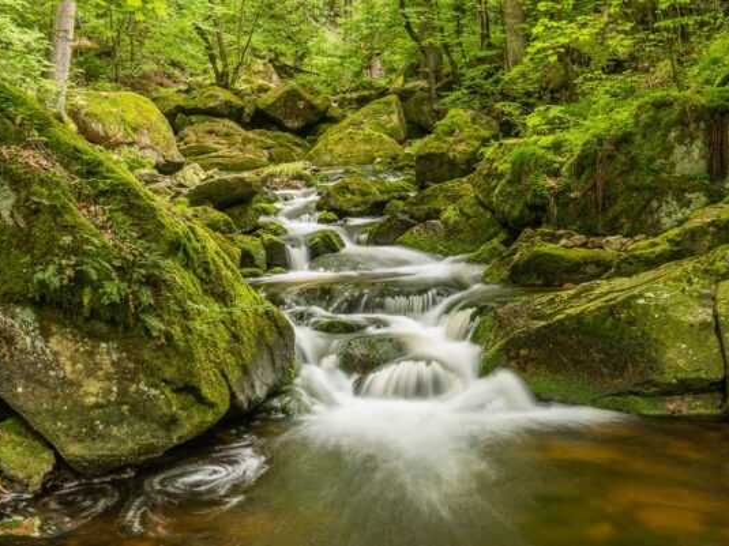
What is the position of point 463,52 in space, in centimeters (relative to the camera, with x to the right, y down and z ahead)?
(349, -772, 1887)

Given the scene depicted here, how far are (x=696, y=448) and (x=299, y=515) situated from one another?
3075 mm

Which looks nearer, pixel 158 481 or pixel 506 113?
pixel 158 481

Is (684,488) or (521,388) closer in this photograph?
(684,488)

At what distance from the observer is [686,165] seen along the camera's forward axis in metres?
7.59

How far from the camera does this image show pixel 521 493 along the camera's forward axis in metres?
3.77

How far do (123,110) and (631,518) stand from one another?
52.9 ft

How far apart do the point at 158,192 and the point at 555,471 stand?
10415mm

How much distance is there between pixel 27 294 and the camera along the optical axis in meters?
3.92

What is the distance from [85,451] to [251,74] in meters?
23.8

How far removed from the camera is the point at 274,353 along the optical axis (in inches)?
229

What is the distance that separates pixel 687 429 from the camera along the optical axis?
449 cm

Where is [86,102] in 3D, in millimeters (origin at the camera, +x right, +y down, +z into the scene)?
(-6970, -4276, 13775)

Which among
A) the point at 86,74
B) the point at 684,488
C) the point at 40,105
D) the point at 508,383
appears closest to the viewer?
the point at 684,488

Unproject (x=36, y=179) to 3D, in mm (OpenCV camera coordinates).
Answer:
(-2471, -708, 4143)

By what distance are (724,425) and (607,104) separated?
680 cm

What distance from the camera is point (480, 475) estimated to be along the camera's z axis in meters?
4.16

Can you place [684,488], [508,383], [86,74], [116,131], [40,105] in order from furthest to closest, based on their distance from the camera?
1. [86,74]
2. [116,131]
3. [508,383]
4. [40,105]
5. [684,488]

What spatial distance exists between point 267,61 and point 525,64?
17673mm

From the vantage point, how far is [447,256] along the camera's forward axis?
11133 millimetres

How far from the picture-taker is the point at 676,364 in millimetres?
4797

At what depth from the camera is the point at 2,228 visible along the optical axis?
4038mm
